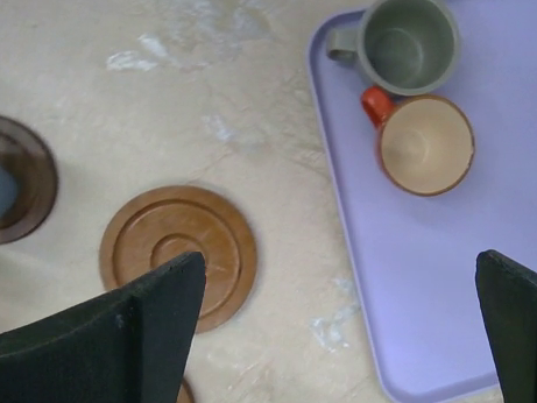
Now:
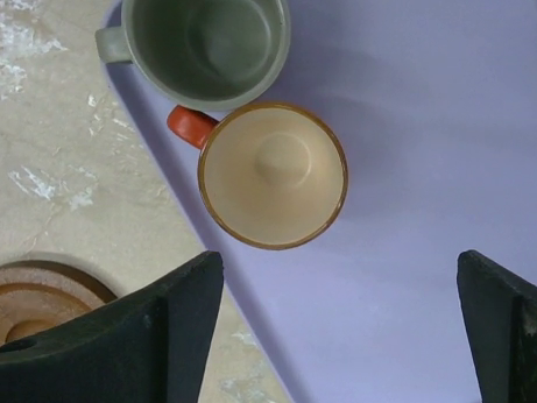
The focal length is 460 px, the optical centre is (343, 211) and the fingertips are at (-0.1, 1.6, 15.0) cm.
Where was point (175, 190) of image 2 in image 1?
[327, 153]
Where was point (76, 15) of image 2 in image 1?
[289, 21]
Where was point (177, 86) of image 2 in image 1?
[374, 74]
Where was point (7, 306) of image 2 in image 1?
[164, 219]
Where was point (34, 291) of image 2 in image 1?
[191, 210]
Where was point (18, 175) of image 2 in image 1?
[208, 119]
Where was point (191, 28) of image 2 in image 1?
[373, 44]
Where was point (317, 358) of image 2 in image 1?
[392, 309]
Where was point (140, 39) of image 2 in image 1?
[364, 38]
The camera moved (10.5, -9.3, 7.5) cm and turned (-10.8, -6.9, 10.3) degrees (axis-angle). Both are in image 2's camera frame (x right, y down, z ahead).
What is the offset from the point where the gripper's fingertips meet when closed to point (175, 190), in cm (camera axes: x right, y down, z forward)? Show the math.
Same point in image 1: (327, 153)
Lens distortion: small
Corrected for the turn = (327, 153) rotated by (10.8, 6.9, -10.3) degrees = (364, 61)
Parallax in x = 364 - 175 = 189 px
Pixels from centre = 364 - 343 = 21 px
Depth = (focal length × move right - pixels from centre × move ahead) / parallax = (460 × 10.5 - 21 × 7.5) / 189 = (4830 - 157.5) / 189 = 4672.5 / 189 = 24.7 cm
Right of the camera = (x - centre x) × depth / focal length = (175 - 343) × 24.7 / 460 = -9.0 cm
Down from the camera = (y - centre y) × depth / focal length = (190 - 211) × 24.7 / 460 = -1.1 cm
From the fingertips = (right, down, depth) - fingertips = (-9.0, -1.1, 24.7) - (-0.1, 1.6, 15.0) = (-8.9, -2.7, 9.7) cm
Between the fingers? no
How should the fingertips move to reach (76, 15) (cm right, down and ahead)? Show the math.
Same point in image 1: (289, 21)
Lens distortion: small
Corrected for the turn = (289, 21) rotated by (10.8, 6.9, -10.3) degrees = (298, -78)
Parallax in x = 298 - 76 = 222 px
Pixels from centre = 298 - 343 = -45 px
Depth = (focal length × move right - pixels from centre × move ahead) / parallax = (460 × 10.5 - (-45) × 7.5) / 222 = (4830 - (-337.5)) / 222 = 5167.5 / 222 = 23.3 cm
Right of the camera ≈ -13.8 cm
Down from the camera ≈ -10.1 cm
From the fingertips = (right, down, depth) - fingertips = (-13.8, -10.1, 23.3) - (-0.1, 1.6, 15.0) = (-13.7, -11.7, 8.3) cm
Between the fingers? no
